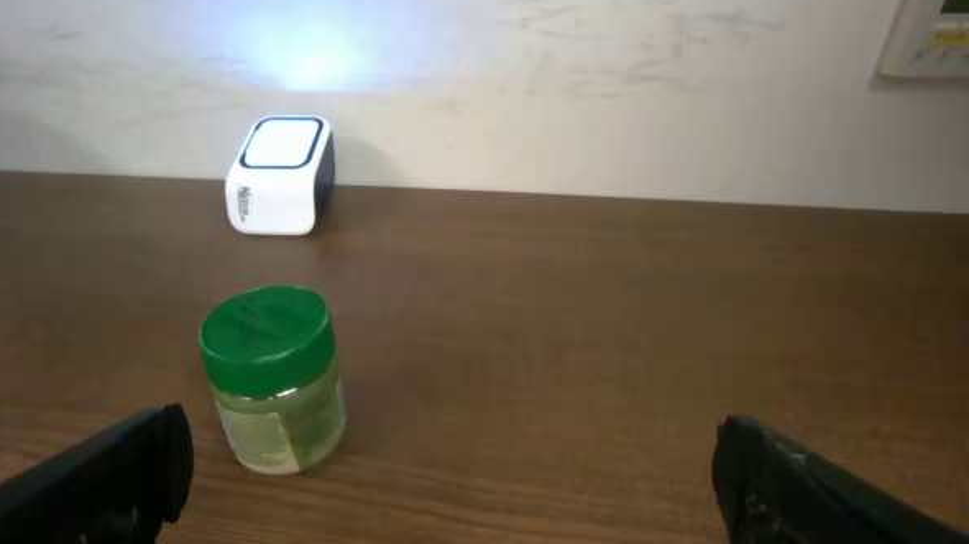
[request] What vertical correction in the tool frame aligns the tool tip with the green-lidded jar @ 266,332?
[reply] 0.078 m down
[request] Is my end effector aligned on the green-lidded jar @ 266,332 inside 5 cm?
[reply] no
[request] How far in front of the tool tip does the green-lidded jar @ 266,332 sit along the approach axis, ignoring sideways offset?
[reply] 0.150 m
